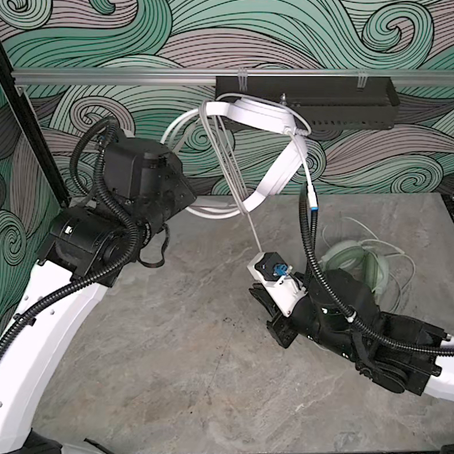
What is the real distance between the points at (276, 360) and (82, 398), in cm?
41.2
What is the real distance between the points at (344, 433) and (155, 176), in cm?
65.0
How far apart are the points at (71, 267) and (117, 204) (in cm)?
8.6
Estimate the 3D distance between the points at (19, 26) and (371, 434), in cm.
112.7
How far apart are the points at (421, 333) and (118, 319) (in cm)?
70.9
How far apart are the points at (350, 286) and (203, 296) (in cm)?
58.7
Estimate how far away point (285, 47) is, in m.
0.952
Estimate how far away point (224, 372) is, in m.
0.906
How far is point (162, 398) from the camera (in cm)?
86.1
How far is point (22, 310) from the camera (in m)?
0.407
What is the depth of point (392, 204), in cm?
125.1
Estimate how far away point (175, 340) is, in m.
0.953
